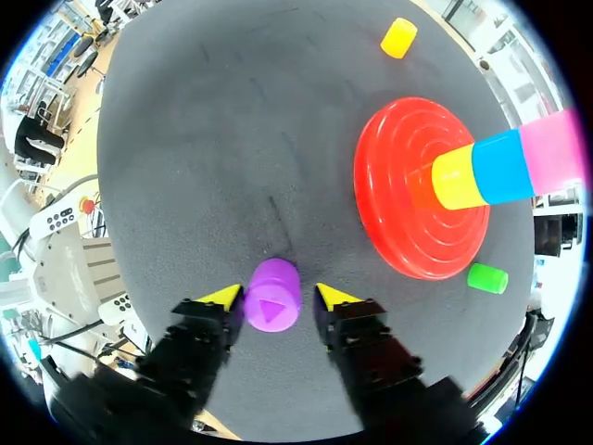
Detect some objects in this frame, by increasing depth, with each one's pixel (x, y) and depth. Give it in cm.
- purple cylinder: [273, 298], 9.2 cm
- red round plate: [401, 214], 12.6 cm

